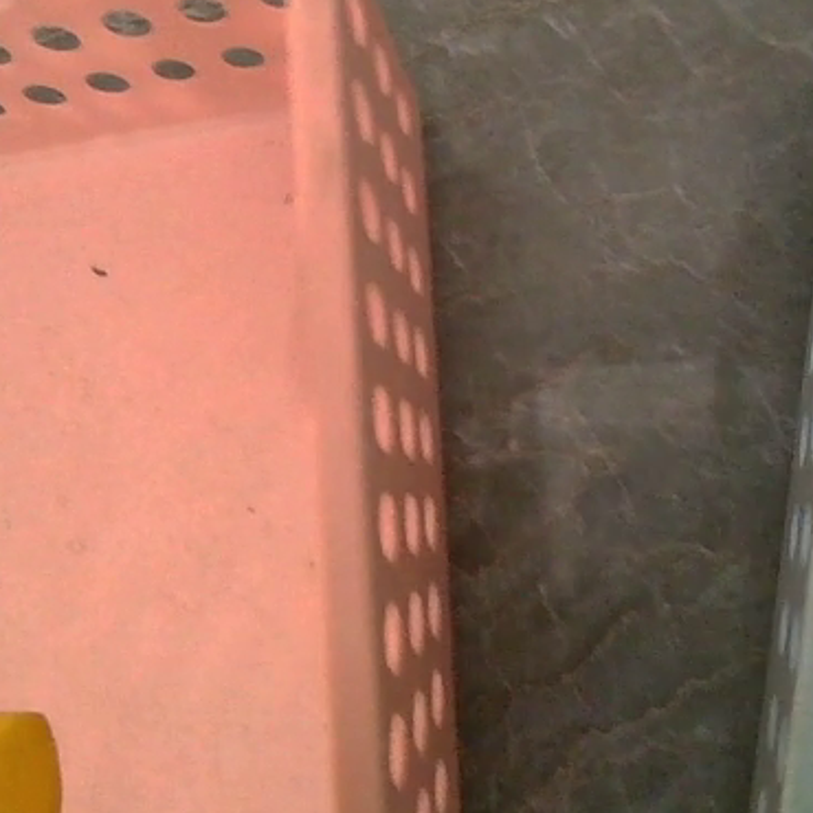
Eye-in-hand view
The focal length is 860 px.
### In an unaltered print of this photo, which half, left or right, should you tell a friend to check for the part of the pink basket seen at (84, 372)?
Left.

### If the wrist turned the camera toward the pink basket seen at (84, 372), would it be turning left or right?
Left.

